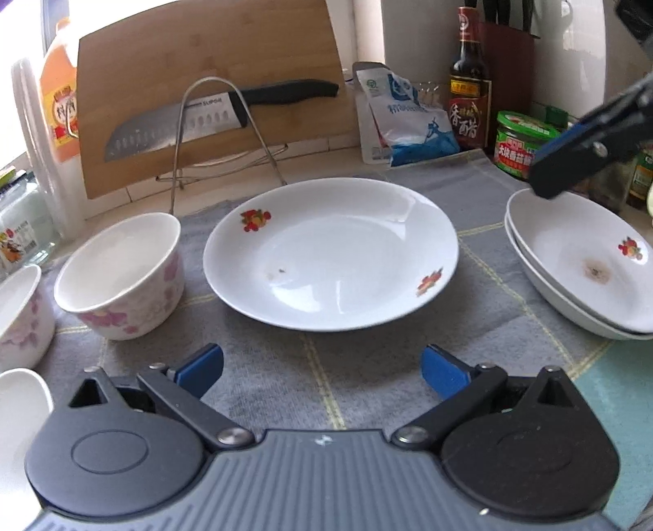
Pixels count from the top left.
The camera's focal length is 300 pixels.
What distance is pixel column 189, row 217 from the camera at?
I'd estimate 31.5 centimeters.

distance camera pixel column 149, row 67
Depth: 26.4 centimeters.

Given pixel column 432, row 448 and pixel column 279, row 180, return the one closer to the camera.
Pixel column 432, row 448, by the look of it.

Depth of pixel column 503, row 91 from the viewer?
Around 34.6 centimeters.

How far is pixel column 279, row 180 away from pixel column 432, row 448?
It comes to 33.7 centimeters.

